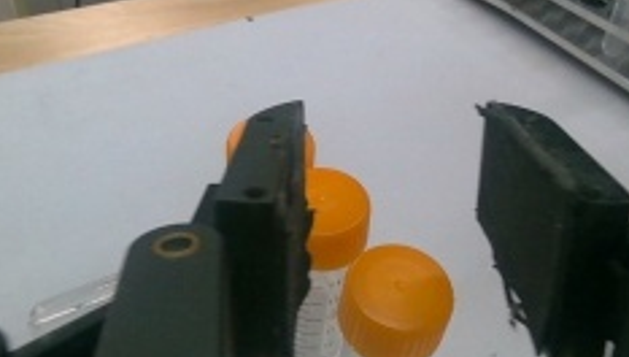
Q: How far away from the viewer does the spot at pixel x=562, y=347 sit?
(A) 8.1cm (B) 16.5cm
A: (A) 8.1cm
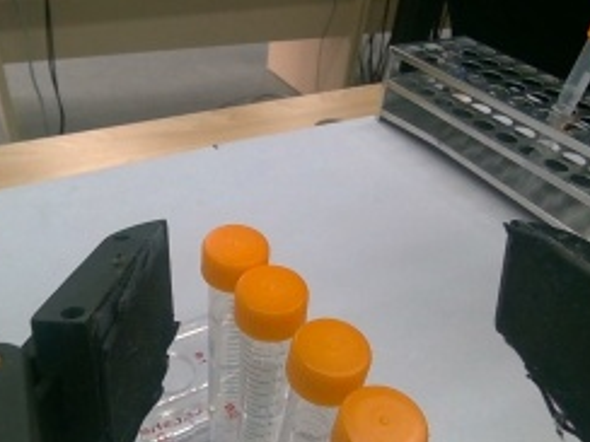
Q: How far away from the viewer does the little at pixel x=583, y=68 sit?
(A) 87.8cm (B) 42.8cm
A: (B) 42.8cm
